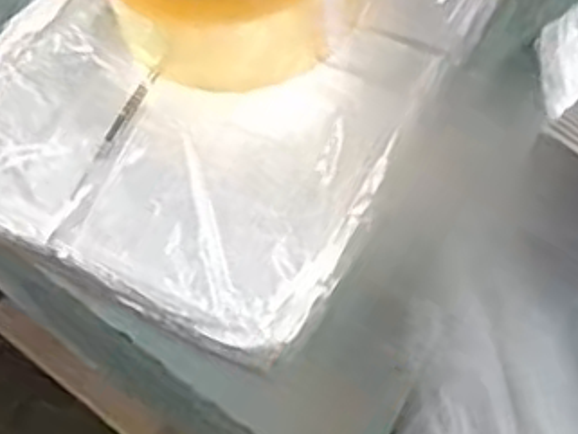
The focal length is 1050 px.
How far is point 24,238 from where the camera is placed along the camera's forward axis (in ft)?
1.641

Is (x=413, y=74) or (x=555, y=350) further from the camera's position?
(x=413, y=74)

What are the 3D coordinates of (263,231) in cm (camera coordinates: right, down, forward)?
(-1.1, 0.6, 47.9)

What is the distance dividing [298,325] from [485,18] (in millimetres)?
194

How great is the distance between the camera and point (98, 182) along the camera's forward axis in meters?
0.509

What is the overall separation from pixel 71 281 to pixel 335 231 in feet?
0.419

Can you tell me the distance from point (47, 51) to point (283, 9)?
13.6 centimetres

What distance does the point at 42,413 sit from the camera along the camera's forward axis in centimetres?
147.3

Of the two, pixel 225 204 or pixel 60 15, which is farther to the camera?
pixel 60 15

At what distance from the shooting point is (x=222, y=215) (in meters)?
0.487

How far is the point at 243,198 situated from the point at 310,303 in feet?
0.206

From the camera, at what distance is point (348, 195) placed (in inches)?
19.12

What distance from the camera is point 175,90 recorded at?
53.0 cm

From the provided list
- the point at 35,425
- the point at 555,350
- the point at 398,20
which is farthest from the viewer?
the point at 35,425

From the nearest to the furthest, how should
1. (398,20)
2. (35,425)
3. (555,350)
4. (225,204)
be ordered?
(555,350)
(225,204)
(398,20)
(35,425)

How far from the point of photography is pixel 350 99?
511 mm

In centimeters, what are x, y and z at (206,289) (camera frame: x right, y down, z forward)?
(-3.6, 3.1, 47.1)

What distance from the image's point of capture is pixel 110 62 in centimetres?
55.2

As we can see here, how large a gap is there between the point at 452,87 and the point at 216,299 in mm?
159

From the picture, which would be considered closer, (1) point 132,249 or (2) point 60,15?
(1) point 132,249

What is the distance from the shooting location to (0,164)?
0.521m

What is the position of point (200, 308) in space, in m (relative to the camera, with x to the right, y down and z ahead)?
(-0.039, 0.040, 0.469)

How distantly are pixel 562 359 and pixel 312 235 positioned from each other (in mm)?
216
